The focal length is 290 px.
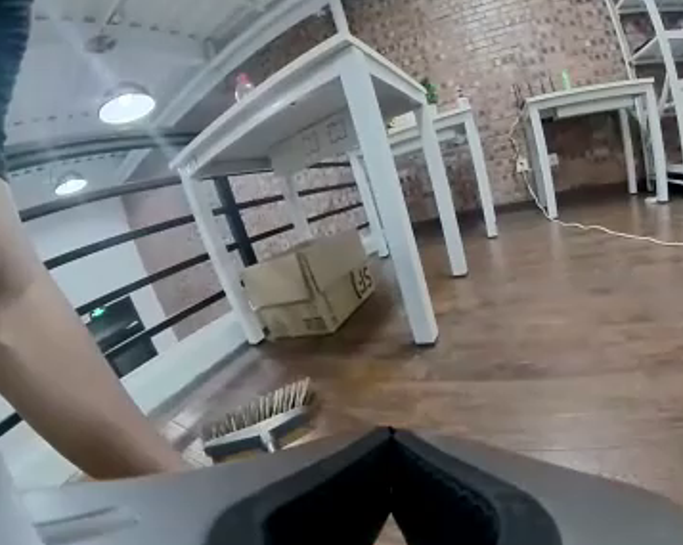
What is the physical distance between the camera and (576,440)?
294mm

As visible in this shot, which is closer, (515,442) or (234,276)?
(515,442)

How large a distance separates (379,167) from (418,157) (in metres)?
1.98

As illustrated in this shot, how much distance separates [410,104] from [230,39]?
330.0cm

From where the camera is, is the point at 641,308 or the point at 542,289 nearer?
the point at 641,308

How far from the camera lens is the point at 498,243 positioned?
1.37 metres

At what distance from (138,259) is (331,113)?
18.937ft

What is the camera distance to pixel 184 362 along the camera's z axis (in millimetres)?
1038

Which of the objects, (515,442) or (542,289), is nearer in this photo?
(515,442)

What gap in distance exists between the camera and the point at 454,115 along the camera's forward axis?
1378mm

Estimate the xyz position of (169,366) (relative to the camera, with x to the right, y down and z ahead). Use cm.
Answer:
(-64.6, 33.5, 100.4)

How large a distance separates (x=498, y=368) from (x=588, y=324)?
26.0 centimetres

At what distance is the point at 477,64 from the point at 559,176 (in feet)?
3.62

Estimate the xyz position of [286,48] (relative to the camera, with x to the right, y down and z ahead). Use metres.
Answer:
(-0.627, -2.235, 2.575)

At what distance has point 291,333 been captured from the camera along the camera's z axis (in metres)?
1.09

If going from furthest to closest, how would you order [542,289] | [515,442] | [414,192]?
[414,192], [542,289], [515,442]

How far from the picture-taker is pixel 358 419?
53.5 centimetres

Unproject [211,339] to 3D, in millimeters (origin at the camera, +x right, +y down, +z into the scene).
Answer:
(-521, 259, 1122)

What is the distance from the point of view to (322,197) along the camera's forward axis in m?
2.99

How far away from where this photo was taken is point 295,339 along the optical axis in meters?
1.06

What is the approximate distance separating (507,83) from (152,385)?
2802mm

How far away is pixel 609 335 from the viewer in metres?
0.45

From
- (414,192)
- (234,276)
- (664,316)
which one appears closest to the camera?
(664,316)
